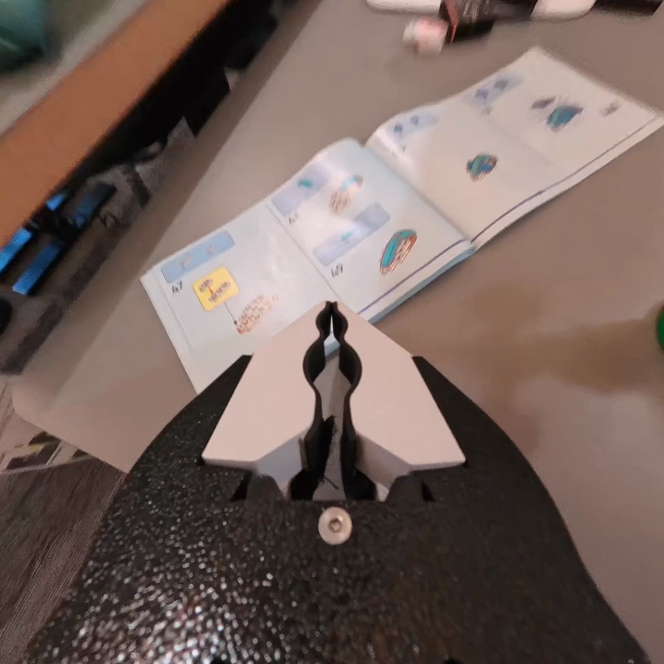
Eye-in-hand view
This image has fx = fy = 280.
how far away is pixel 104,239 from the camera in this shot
Approximately 1.108 m.

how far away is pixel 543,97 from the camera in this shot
Approximately 0.230 m.

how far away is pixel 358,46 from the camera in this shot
Approximately 0.280 m.

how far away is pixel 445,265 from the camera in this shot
Approximately 0.171 m.

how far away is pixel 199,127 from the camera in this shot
Approximately 0.281 m.

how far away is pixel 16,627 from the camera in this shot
Approximately 0.690 m.

